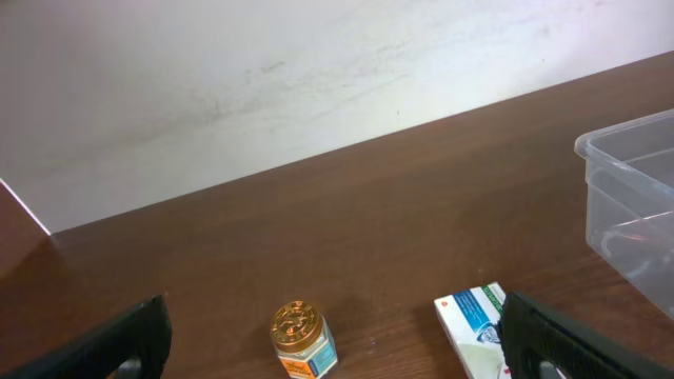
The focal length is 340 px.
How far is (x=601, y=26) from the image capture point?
57.2 centimetres

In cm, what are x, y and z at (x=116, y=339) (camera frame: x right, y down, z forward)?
(-4.7, 3.2, 7.2)

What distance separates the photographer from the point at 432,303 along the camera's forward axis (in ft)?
0.952

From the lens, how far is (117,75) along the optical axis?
530mm

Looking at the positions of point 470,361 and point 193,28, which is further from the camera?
point 193,28

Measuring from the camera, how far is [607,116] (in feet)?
1.562

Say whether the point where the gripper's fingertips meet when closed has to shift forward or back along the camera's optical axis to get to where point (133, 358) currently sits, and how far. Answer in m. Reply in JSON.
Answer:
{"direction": "back", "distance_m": 0.017}

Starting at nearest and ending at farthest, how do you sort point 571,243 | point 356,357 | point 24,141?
point 356,357
point 571,243
point 24,141

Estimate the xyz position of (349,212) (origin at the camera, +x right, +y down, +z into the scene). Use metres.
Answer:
(0.014, 0.028, 0.444)

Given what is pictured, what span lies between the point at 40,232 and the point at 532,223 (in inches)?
31.95

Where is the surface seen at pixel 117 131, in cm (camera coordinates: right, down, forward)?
(-37.2, -10.0, 57.2)

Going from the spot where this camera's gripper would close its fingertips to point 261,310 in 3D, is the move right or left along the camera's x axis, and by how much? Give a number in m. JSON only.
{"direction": "left", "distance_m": 0.074}

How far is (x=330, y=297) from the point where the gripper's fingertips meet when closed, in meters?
0.242

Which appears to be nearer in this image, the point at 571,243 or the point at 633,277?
the point at 633,277

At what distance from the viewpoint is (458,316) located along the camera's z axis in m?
0.243

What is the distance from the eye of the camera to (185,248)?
471 mm

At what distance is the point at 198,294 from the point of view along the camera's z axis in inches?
15.06

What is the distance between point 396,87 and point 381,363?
0.455 metres

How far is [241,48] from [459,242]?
0.430 metres

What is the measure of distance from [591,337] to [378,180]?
0.429 meters

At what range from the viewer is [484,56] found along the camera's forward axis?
57.6 centimetres

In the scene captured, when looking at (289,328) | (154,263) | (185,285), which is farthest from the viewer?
(154,263)

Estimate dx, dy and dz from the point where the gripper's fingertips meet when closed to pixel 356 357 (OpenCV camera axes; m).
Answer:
(0.015, 0.097, 0.171)

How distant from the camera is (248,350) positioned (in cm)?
30.0

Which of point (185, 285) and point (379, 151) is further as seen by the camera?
point (379, 151)

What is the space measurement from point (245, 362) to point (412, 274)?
0.548 feet

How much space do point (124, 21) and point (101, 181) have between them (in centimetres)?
28.4
